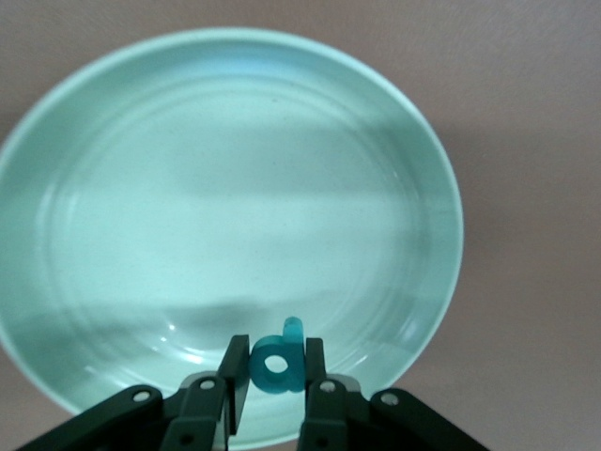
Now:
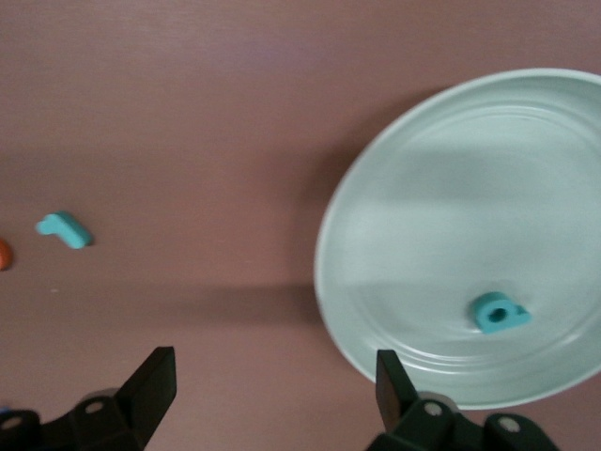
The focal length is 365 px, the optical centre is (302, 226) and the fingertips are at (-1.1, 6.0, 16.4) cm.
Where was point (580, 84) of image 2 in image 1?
[314, 57]
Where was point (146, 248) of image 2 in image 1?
out of view
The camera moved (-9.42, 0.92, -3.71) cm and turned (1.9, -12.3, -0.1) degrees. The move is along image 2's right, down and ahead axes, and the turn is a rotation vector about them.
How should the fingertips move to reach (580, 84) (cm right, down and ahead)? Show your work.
Same point in image 1: (314, 57)
Lens distortion: small
Corrected for the turn = (314, 57) rotated by (-1.9, 12.3, 0.1) degrees = (394, 67)
Disparity in x = 394 - 580 = -186 px
Pixels from centre = 394 - 302 = 92 px
Depth = (focal length × move right - pixels from centre × move ahead) / disparity = (365 × (-9.42) - 92 × (-3.71)) / (-186) = (-3438.3 - (-341.32)) / (-186) = -3096.98 / (-186) = 16.7 cm
Right of the camera ≈ 12.9 cm
Down from the camera ≈ -6.6 cm
From the fingertips = (right, down, depth) - fingertips = (12.9, -6.6, 16.7) - (-1.1, 6.0, 16.4) = (14.0, -12.6, 0.3) cm
Between the fingers? no
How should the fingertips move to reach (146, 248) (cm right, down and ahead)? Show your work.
Same point in image 1: out of view, so can't triangulate
Depth ≈ 22.5 cm
Right of the camera = (x - centre x) × depth / focal length = (146 - 302) × 22.5 / 365 = -9.6 cm
Down from the camera = (y - centre y) × depth / focal length = (248 - 226) × 22.5 / 365 = 1.4 cm
From the fingertips = (right, down, depth) - fingertips = (-9.6, 1.4, 22.5) - (-1.1, 6.0, 16.4) = (-8.5, -4.6, 6.1) cm
Between the fingers? no
